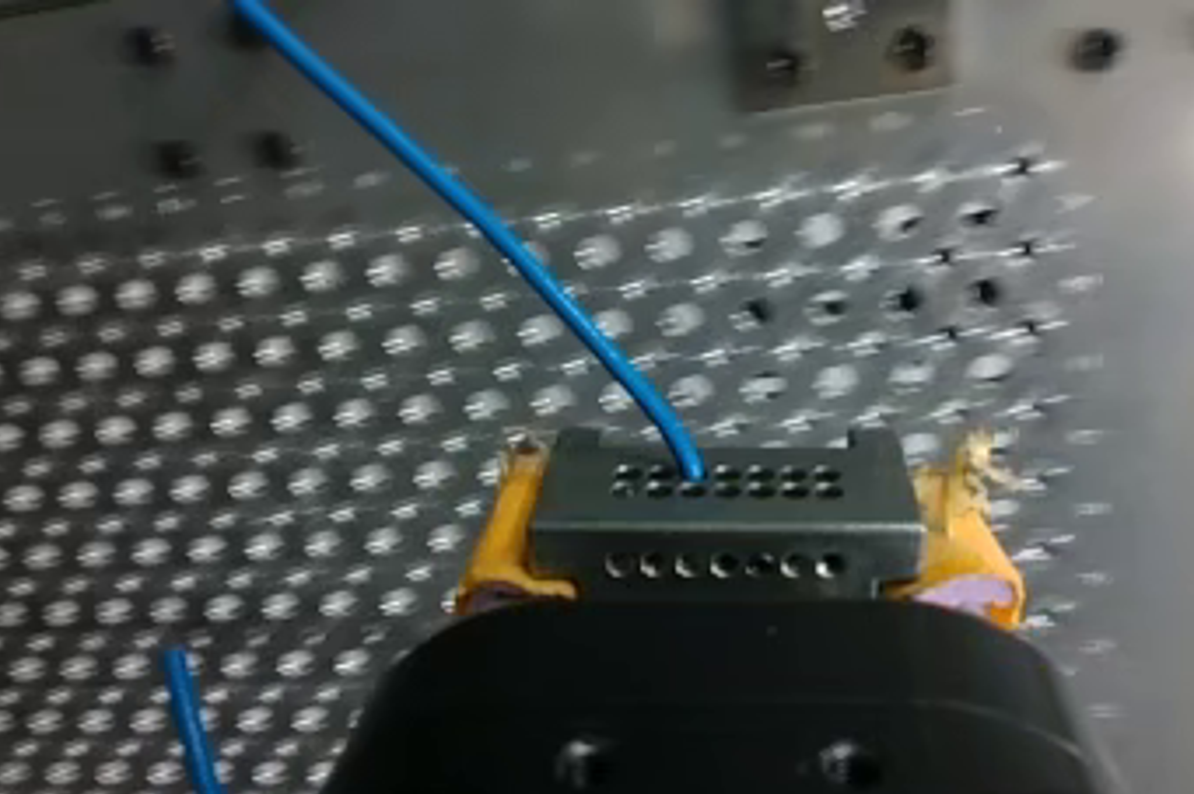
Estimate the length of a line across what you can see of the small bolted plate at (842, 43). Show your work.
Real span ~ 5.5 cm
Edge pixels: (726, 55), (950, 55)
Span in the image = 950 - 726 = 224 px
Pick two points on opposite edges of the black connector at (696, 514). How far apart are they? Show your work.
Real span ~ 4.4 cm
Edge pixels: (527, 512), (922, 517)
Span in the image = sqrt((922 - 527)**2 + (517 - 512)**2) = 395 px
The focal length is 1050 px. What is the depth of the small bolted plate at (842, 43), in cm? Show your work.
Distance from the camera = focal length * real span / span in the image = 1050 * 5.5 / 224 = 25.8 cm
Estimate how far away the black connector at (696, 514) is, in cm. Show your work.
Distance from the camera = focal length * real span / span in the image = 1050 * 4.4 / 395 = 11.7 cm
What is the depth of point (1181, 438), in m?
0.271
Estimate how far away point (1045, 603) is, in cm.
28.9
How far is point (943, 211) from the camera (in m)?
0.265
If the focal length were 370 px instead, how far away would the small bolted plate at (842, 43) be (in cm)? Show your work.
Distance from the camera = focal length * real span / span in the image = 370 * 5.5 / 224 = 9.1 cm
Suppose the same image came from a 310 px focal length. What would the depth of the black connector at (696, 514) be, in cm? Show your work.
Distance from the camera = focal length * real span / span in the image = 310 * 4.4 / 395 = 3.5 cm
